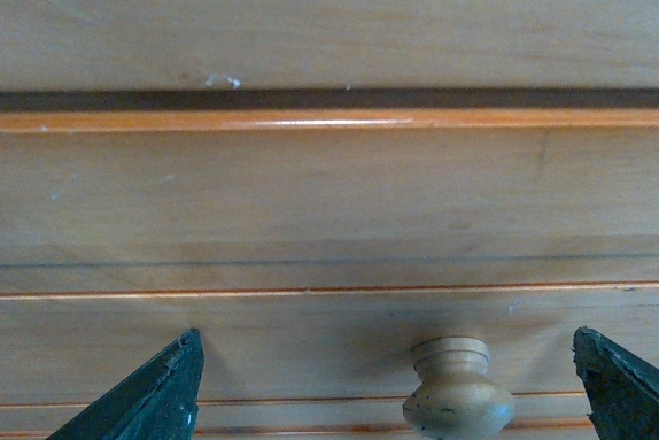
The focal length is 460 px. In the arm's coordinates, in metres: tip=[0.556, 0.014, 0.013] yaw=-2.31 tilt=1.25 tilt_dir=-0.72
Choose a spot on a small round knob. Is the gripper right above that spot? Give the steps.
Small round knob: at (456, 407)
Going straight down, the gripper lands at: (379, 340)
Gap right in the image: about 0.015 m
Gap up in the image: about -0.013 m
Image right, in the arm's axes = (cos(yaw), sin(yaw)) = (cos(-2.31), sin(-2.31)) = (-0.674, -0.739)
Image up, in the arm's axes = (-sin(yaw), cos(yaw)) = (0.739, -0.674)
Move = gap right * image right + gap up * image up = 0.015 * (-0.674, -0.739) + (-0.013) * (0.739, -0.674) = (-0.020, -0.002) m
Target = tip + move = (0.556, 0.014) + (-0.020, -0.002) = (0.536, 0.012) m
Length of the move = sqrt((-0.020)^2 + (-0.002)^2) = 0.02010 m
Lined up (within 0.02 m)? 0.02010 >= 0.02, so no
